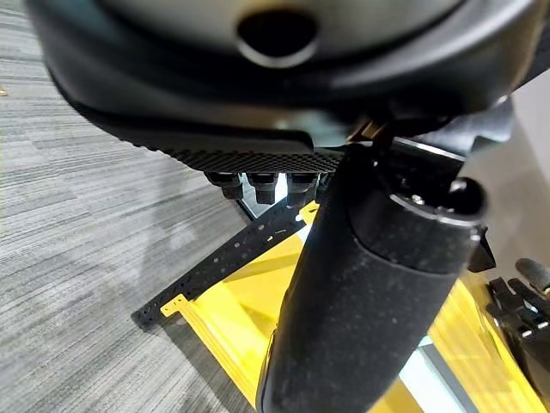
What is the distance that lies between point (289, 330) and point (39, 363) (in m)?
0.593

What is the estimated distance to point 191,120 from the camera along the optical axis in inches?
2.13

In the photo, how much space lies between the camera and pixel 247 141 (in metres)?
0.061

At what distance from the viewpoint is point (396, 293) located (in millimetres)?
62

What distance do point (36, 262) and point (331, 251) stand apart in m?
0.650

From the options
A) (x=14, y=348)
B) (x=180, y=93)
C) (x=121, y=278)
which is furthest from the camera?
(x=121, y=278)

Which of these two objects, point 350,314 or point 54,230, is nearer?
point 350,314

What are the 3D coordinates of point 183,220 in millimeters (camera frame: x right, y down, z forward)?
(-310, 14, 773)

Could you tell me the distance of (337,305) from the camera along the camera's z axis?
6.7 centimetres

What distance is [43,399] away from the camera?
1.366 ft

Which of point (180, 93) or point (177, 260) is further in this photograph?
point (177, 260)

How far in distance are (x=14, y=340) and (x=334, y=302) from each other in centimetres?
61.8

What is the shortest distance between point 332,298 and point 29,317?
62.2 centimetres

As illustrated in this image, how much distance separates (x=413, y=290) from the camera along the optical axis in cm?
6.1

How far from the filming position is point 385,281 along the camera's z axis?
6.1 cm

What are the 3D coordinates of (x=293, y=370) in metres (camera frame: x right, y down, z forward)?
(0.002, 0.048, 0.081)

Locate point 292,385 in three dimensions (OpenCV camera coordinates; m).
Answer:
(0.002, 0.054, 0.083)

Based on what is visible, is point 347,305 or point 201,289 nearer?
point 347,305

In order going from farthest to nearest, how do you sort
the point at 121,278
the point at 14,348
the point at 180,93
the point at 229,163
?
1. the point at 121,278
2. the point at 14,348
3. the point at 229,163
4. the point at 180,93

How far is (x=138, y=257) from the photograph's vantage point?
0.634 meters

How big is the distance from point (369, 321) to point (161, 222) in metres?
0.753

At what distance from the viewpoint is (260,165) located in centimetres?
8.1
